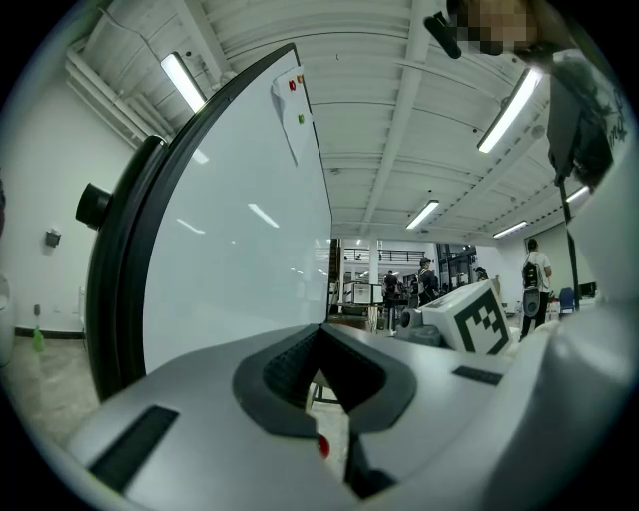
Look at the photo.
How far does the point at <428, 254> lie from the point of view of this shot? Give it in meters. The depth is 3.176 m.
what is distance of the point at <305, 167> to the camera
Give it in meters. Close to 0.428 m.
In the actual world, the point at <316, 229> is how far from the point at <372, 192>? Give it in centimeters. Around 229.7 cm.
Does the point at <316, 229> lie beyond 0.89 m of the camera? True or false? false
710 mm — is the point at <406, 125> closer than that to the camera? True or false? false
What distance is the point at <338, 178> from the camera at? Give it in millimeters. 2304 mm from the camera.
